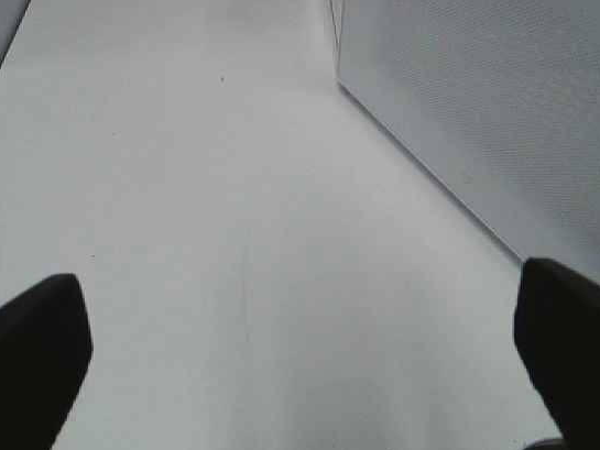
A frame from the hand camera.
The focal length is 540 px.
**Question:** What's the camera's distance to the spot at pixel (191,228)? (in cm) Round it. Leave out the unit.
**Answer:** 43

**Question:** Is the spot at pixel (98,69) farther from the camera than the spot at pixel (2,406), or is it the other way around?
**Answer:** spot at pixel (98,69)

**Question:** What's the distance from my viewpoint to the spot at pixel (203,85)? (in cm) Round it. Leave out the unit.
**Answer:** 54

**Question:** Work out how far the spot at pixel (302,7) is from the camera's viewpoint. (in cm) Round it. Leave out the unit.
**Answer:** 62

